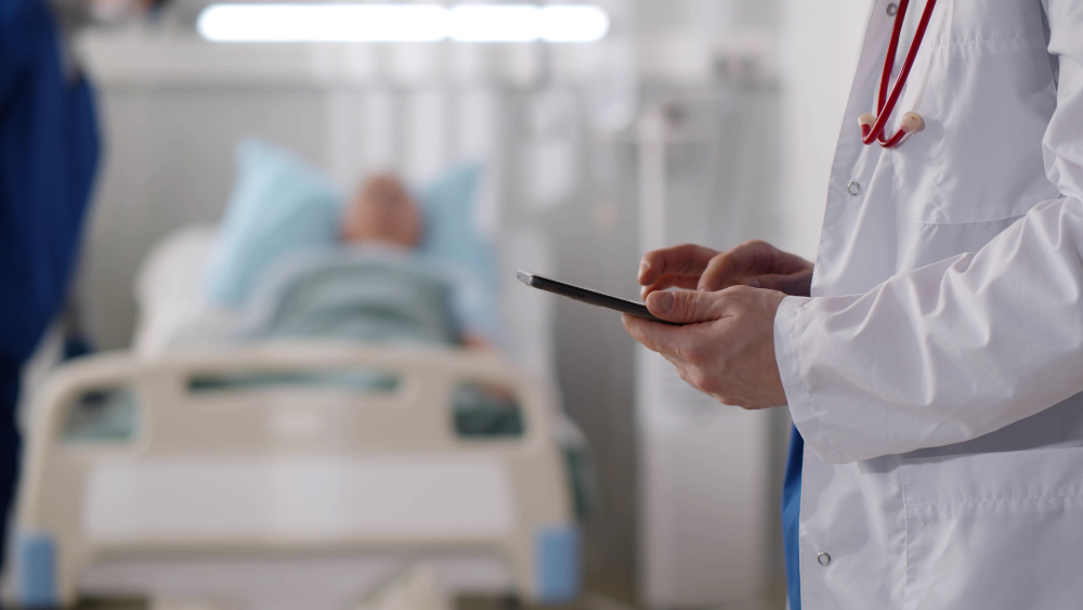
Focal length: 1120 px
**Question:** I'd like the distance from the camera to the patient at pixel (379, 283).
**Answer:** 86 in.

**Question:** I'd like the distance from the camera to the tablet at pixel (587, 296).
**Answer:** 37 in.

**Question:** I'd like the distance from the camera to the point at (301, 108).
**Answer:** 103 in.

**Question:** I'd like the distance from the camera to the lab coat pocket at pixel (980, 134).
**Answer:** 37 in.

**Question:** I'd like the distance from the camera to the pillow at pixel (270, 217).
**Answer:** 95 in.

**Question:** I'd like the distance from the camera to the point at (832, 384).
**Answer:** 37 in.

